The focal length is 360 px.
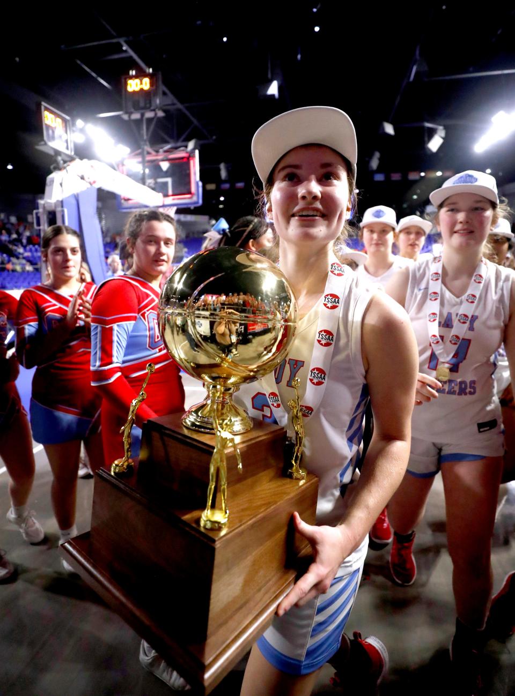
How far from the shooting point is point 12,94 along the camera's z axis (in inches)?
322

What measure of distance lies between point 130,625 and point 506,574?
263 cm

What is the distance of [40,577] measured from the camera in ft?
7.27

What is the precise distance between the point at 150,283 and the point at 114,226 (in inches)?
819

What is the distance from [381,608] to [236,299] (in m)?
2.26

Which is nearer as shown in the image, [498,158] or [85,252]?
[85,252]

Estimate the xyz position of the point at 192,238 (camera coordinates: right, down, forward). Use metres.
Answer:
(-4.16, -7.02, 22.86)

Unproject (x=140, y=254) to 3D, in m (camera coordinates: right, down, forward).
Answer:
(-0.60, -0.48, 1.84)

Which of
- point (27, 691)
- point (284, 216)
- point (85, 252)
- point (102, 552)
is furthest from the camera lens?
point (85, 252)

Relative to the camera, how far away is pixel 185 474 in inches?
27.9

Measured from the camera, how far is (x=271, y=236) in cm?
206

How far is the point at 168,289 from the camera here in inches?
28.3

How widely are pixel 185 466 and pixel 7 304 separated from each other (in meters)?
2.37

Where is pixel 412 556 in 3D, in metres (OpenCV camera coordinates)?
(0.99, 1.34, 2.30)

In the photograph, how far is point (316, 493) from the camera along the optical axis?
84 centimetres

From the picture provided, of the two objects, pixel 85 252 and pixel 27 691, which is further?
pixel 85 252

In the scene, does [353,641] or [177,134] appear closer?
[353,641]

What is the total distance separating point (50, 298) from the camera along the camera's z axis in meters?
2.23

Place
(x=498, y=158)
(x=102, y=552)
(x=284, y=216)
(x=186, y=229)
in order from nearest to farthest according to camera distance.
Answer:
(x=102, y=552)
(x=284, y=216)
(x=498, y=158)
(x=186, y=229)

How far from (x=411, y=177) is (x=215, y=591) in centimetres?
1862

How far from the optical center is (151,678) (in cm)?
166

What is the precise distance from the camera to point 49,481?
3.32 metres

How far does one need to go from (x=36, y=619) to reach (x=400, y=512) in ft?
6.88
